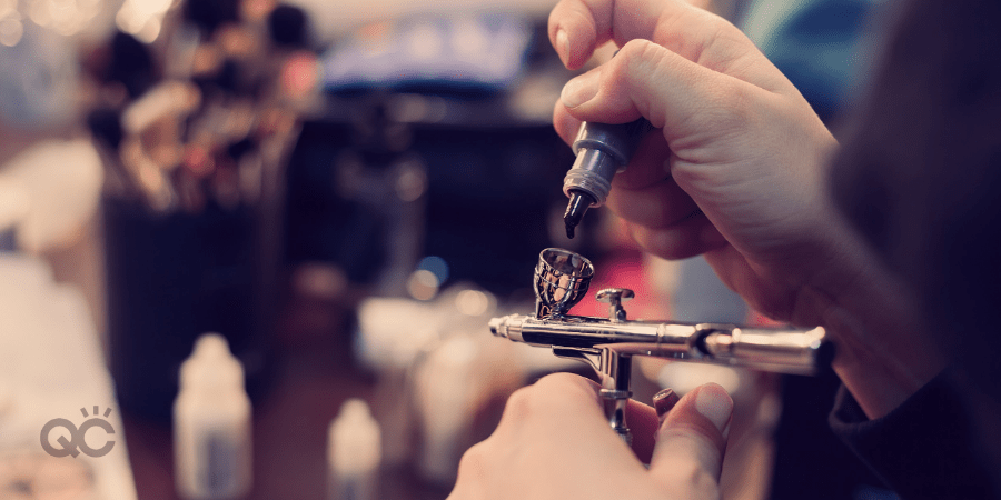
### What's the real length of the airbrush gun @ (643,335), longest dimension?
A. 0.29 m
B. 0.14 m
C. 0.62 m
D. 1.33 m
B

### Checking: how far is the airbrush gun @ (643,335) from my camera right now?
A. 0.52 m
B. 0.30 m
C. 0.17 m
B

